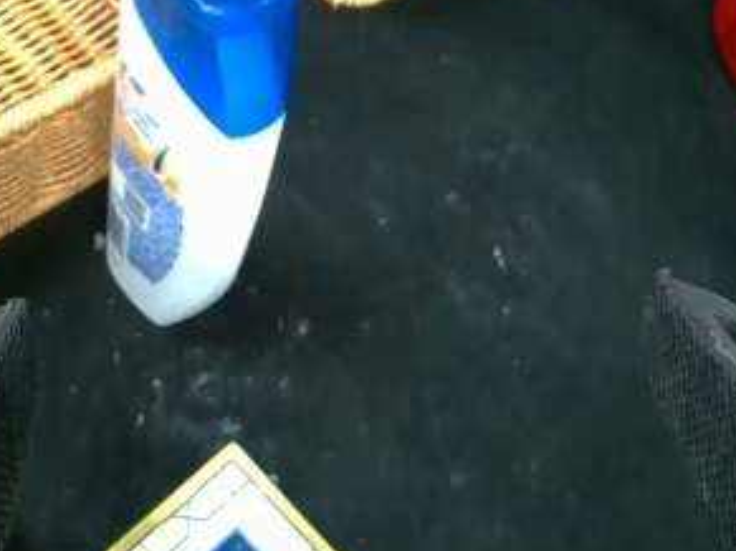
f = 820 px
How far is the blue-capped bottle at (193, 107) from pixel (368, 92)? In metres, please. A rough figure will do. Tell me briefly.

The estimated distance from pixel (368, 92) to the blue-capped bottle at (193, 107) is 0.21m.

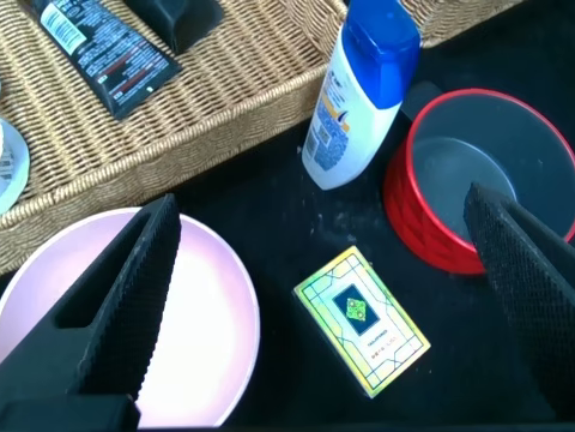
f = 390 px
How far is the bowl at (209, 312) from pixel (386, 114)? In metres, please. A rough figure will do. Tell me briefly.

The estimated distance from pixel (386, 114) to the bowl at (209, 312) is 0.19m.

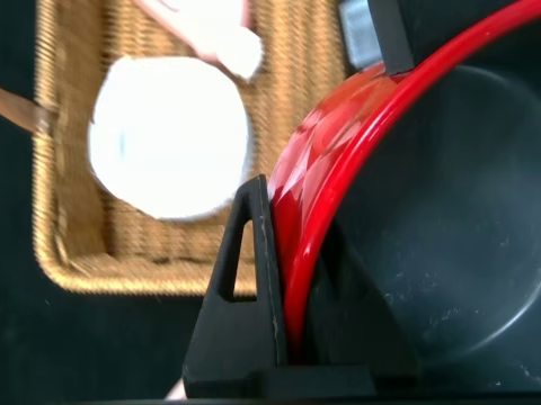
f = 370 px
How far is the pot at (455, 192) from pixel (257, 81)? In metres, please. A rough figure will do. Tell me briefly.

The estimated distance from pixel (257, 81) to the pot at (455, 192) is 0.16m.

